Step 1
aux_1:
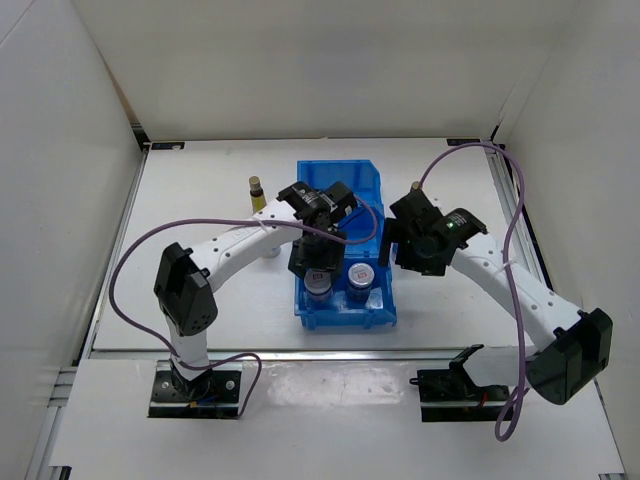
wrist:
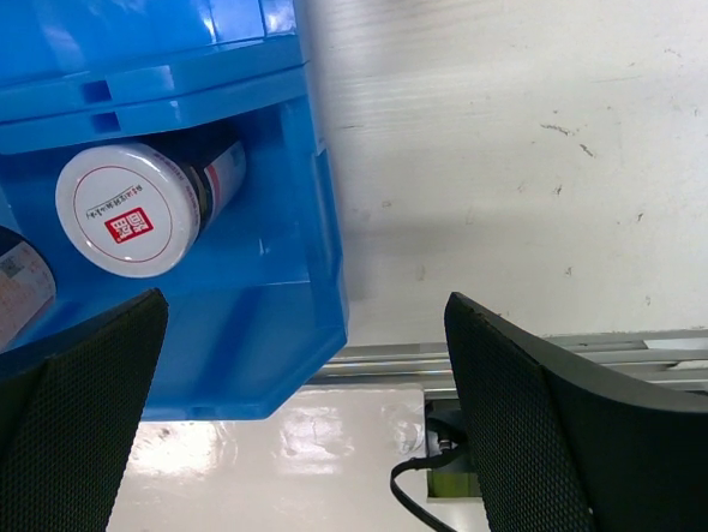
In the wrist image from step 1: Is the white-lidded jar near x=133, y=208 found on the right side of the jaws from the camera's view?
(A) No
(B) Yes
A
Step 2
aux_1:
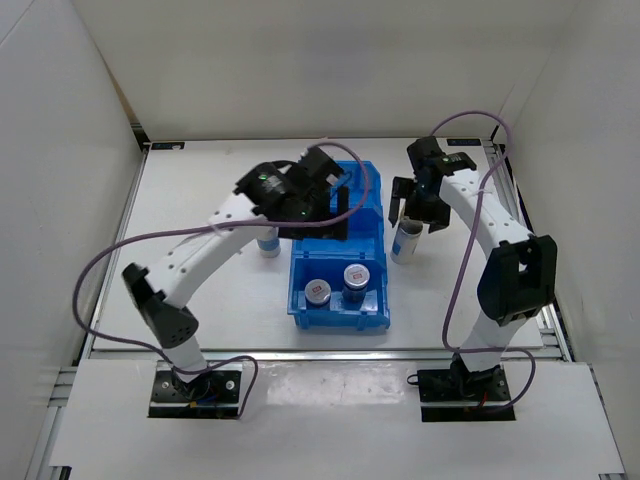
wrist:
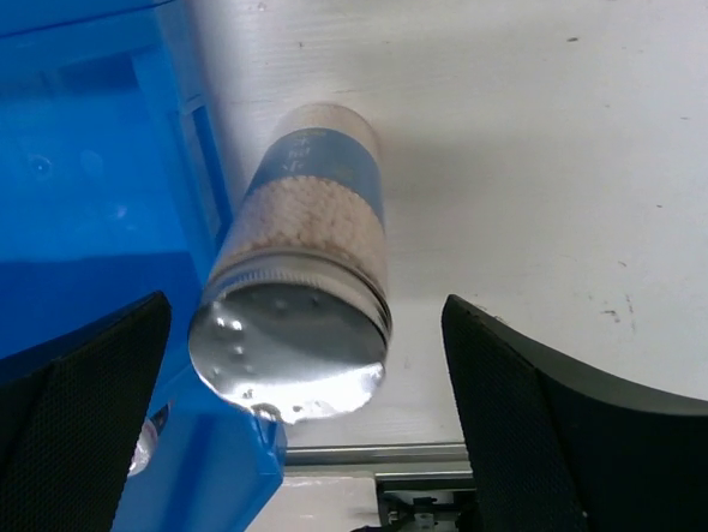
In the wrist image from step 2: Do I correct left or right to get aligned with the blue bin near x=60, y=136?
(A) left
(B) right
A
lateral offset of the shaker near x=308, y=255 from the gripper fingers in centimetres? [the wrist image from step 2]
right 0.2 cm
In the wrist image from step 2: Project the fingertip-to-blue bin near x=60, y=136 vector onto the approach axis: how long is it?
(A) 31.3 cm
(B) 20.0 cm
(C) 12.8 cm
C
